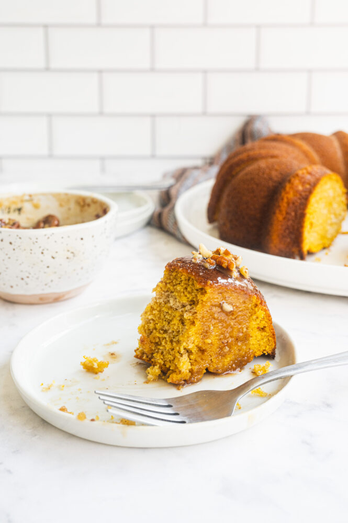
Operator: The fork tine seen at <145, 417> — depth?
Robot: Approx. 46.7 cm
